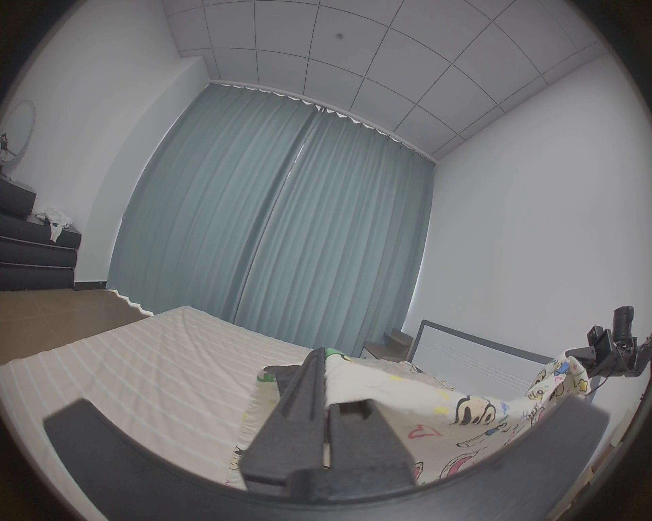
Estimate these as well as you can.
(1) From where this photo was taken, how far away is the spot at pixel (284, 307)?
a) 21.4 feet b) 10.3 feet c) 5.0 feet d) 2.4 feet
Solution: c
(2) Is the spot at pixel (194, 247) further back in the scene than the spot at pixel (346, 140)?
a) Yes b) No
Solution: b
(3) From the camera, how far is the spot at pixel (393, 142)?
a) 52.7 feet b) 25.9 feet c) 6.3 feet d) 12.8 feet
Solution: c
